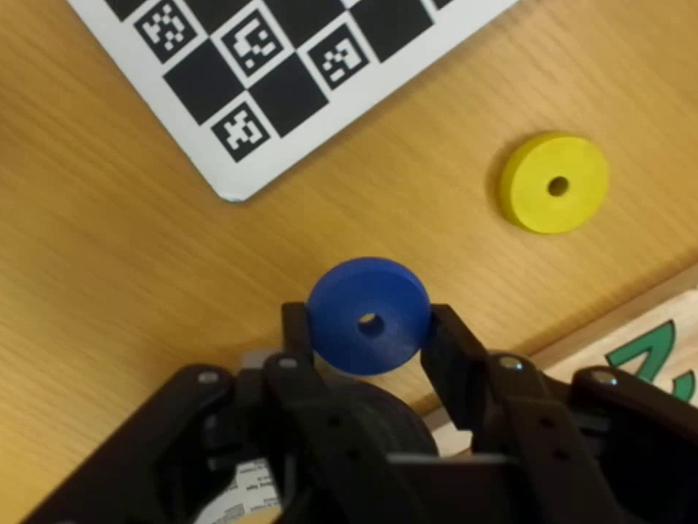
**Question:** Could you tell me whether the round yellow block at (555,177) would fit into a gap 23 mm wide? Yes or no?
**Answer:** no

